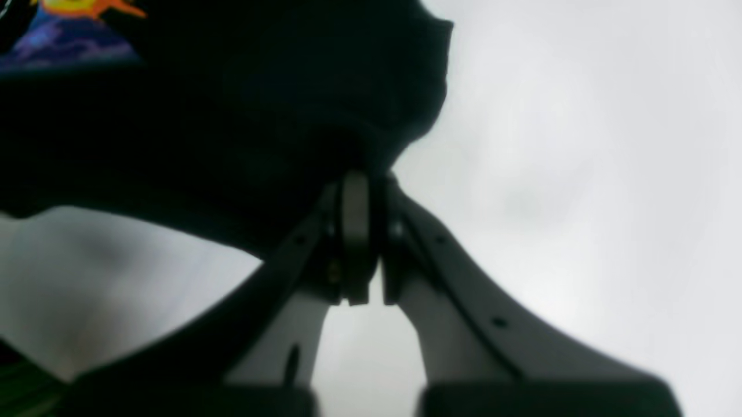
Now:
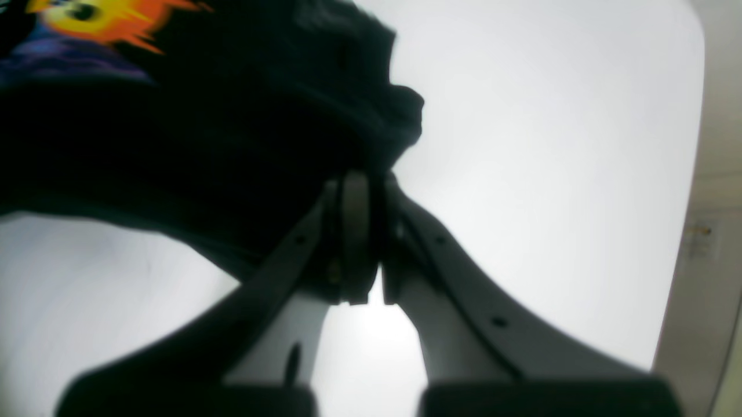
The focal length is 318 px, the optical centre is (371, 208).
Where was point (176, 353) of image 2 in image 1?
on the gripper
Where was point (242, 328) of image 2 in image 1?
on the gripper
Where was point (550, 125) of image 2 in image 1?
out of view
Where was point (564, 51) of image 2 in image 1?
out of view
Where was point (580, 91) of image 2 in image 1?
out of view
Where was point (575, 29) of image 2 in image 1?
out of view
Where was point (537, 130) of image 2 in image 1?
out of view
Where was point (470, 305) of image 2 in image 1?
on the gripper
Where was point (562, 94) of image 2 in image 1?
out of view
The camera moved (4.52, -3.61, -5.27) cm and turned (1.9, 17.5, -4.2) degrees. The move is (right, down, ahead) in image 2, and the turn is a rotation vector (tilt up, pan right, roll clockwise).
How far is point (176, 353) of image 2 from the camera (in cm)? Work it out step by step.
Match in image 1: it moves with the camera, so can't triangulate
Estimated depth ≈ 4.9 cm
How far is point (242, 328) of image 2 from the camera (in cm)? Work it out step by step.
Match in image 1: it moves with the camera, so can't triangulate
Estimated depth ≈ 5.5 cm
